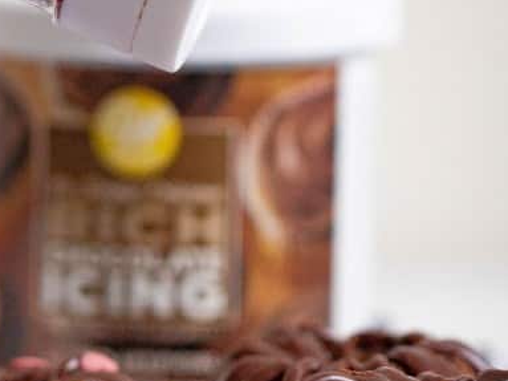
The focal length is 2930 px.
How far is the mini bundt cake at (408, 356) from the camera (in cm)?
50.4
